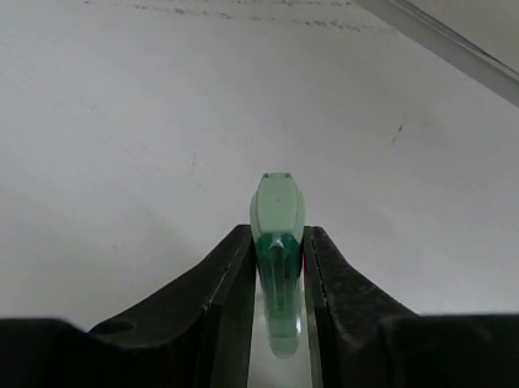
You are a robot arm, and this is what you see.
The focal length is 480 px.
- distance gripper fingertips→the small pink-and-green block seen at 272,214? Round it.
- approximately 2 centimeters
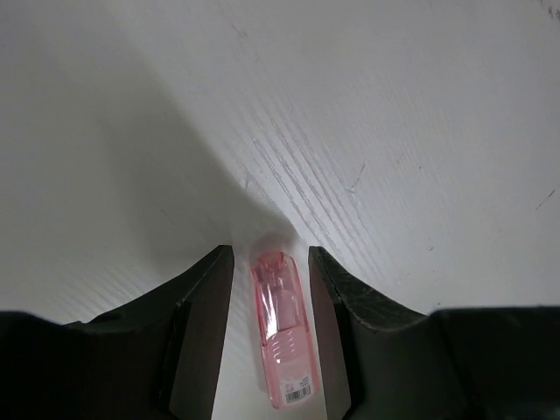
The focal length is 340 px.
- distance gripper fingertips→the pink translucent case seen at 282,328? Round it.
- approximately 4 centimeters
